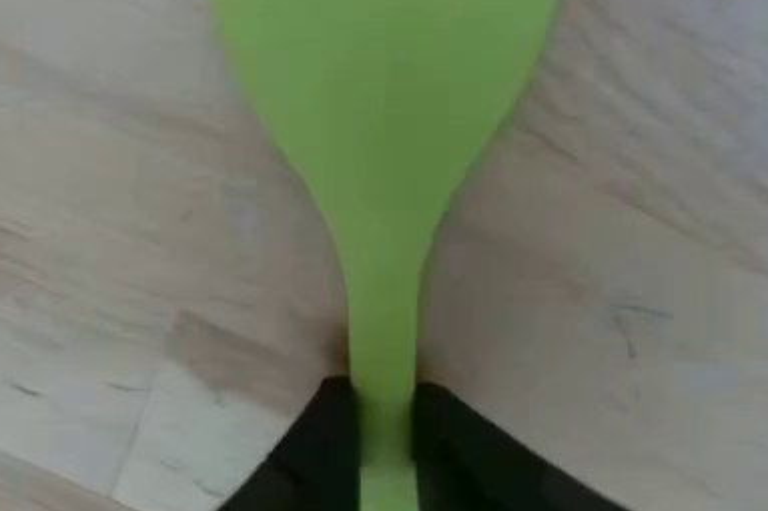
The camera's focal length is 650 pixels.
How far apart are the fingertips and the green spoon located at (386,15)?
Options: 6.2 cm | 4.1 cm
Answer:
6.2 cm
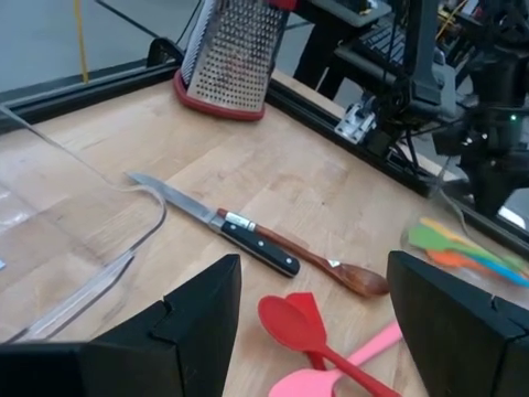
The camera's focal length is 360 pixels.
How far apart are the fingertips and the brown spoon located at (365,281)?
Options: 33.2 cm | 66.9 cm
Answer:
33.2 cm
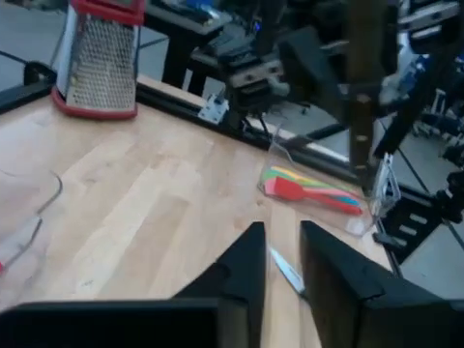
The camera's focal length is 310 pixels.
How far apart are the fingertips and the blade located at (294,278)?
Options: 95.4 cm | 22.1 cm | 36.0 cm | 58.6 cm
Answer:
36.0 cm
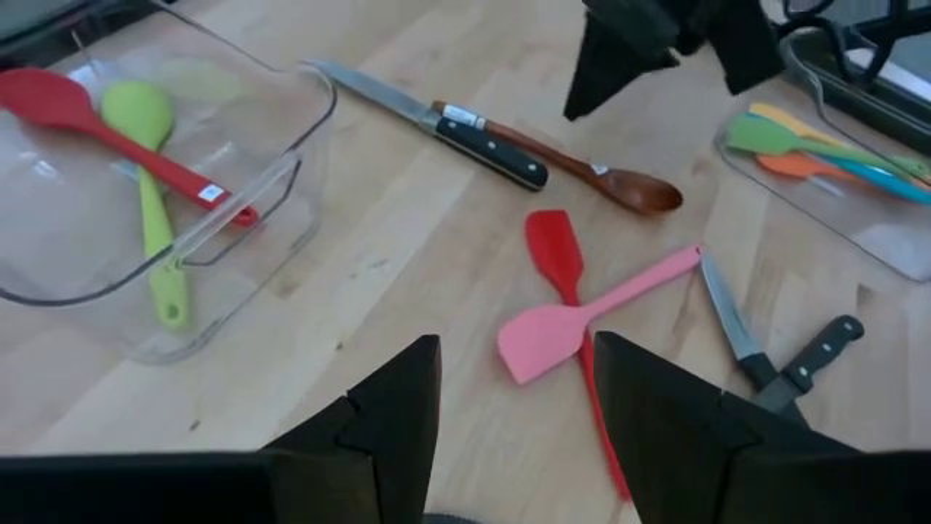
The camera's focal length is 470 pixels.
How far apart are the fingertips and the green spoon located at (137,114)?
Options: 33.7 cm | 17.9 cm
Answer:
33.7 cm
